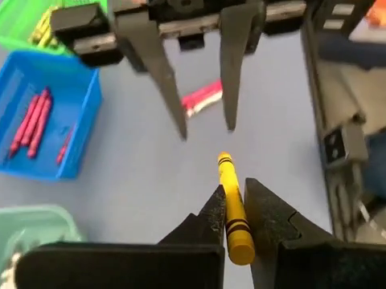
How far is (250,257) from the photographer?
0.072 m

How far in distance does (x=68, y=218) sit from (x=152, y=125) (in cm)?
15.5

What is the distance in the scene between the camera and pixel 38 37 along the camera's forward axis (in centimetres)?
38.8

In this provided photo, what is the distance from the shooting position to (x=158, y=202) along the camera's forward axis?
0.311 meters

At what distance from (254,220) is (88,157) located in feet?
0.972

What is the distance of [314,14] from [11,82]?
2.049 feet

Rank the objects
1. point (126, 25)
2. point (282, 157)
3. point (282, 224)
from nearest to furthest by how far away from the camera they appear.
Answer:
point (282, 224) < point (126, 25) < point (282, 157)

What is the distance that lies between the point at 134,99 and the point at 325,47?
2.424 feet

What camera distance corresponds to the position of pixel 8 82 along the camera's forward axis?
31.5cm

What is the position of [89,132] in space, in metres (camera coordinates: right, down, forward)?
(-0.132, -0.016, 0.336)

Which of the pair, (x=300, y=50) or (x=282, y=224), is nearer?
(x=282, y=224)

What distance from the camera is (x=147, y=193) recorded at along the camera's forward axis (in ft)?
1.033

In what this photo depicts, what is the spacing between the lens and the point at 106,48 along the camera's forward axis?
19.3 centimetres

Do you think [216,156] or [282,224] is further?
[216,156]

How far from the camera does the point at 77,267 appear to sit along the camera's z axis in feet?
0.118

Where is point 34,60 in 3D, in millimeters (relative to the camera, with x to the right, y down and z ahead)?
(-198, -105, 328)

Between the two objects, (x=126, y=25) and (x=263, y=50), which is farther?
(x=263, y=50)

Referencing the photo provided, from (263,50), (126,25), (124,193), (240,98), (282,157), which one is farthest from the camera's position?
(263,50)

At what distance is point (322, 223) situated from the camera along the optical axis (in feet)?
1.010

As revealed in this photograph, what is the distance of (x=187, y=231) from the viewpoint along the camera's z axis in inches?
2.49

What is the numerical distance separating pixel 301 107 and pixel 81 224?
1.067ft

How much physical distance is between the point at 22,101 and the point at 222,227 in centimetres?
36.1

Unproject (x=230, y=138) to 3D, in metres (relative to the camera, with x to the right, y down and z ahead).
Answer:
(0.050, -0.008, 0.346)
